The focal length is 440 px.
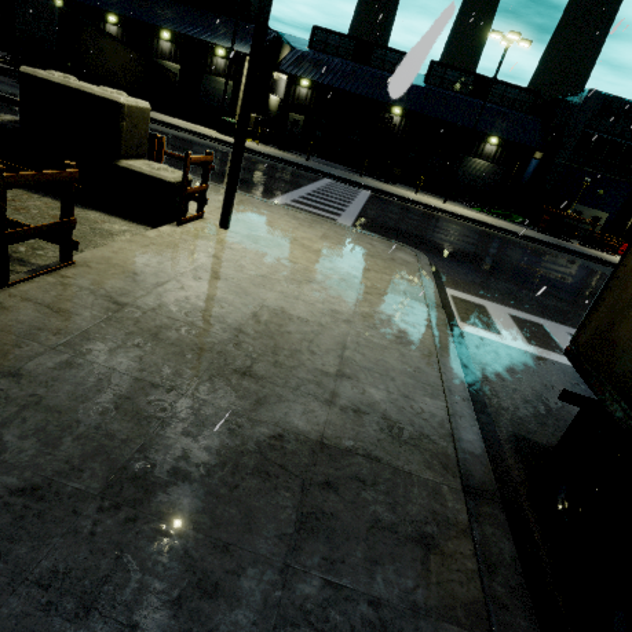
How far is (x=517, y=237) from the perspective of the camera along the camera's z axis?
87.9 feet

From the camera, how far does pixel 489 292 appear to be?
38.9 feet

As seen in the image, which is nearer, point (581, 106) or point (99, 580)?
point (99, 580)

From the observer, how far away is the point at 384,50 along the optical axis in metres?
45.3

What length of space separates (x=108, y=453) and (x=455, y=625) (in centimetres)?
245

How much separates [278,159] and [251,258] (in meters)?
21.8

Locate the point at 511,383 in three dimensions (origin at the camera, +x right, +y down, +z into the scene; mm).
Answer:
(2960, 1040, 6707)

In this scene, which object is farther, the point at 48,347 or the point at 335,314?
the point at 335,314

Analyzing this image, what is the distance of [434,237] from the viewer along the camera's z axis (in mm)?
17944

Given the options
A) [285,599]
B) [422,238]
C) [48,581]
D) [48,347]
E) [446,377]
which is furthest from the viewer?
[422,238]

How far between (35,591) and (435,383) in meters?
4.41

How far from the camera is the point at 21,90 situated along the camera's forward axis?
7.87 m

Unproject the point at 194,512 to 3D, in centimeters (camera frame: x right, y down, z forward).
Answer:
(-77, 125, 267)

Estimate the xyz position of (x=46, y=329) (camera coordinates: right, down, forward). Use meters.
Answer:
(-2.53, 0.14, 4.05)

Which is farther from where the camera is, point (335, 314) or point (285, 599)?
point (335, 314)

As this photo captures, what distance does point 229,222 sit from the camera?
9.09 meters

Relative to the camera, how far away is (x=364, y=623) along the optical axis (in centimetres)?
232

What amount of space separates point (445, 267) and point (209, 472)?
37.4 feet

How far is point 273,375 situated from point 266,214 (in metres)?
7.89

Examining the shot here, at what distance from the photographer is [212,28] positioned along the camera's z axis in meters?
35.7

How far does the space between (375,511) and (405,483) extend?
1.57 ft

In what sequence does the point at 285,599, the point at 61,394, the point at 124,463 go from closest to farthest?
the point at 285,599 < the point at 124,463 < the point at 61,394

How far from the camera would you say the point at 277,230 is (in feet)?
33.8
